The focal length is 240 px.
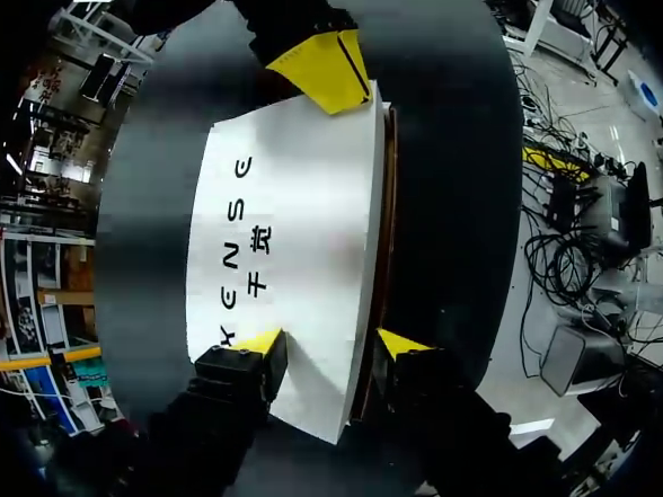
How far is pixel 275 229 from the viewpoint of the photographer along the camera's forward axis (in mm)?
113

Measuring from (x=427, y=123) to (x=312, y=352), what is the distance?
16.6cm

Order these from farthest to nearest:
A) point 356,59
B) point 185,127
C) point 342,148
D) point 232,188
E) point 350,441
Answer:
point 185,127
point 350,441
point 232,188
point 342,148
point 356,59

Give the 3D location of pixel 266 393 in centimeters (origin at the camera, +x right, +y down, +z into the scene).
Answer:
(-2.4, 5.5, 7.6)

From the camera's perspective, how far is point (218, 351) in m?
0.077

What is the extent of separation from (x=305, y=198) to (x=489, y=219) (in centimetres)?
12.1

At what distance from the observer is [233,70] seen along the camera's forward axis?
0.208 meters

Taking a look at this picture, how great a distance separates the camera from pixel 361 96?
89 mm

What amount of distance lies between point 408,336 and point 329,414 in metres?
0.076

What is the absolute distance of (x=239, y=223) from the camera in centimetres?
12.4

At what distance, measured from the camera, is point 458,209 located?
0.141 metres

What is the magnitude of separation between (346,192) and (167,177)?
25.0 cm

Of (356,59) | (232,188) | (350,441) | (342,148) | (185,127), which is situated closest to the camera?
(356,59)

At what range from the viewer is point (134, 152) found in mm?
276

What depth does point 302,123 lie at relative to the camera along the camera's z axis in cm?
11.7

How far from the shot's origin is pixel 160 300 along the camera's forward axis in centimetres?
22.8

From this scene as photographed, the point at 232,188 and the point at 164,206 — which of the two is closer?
the point at 232,188

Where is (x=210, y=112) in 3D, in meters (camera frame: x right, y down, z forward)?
(-0.138, -0.155, 0.213)

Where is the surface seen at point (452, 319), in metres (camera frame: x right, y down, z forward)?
(0.081, 0.048, 0.140)

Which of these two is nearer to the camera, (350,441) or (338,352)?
(338,352)

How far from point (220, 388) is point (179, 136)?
11.51 inches

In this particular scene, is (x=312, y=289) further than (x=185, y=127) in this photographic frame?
No

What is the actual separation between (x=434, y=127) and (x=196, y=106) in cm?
27.1
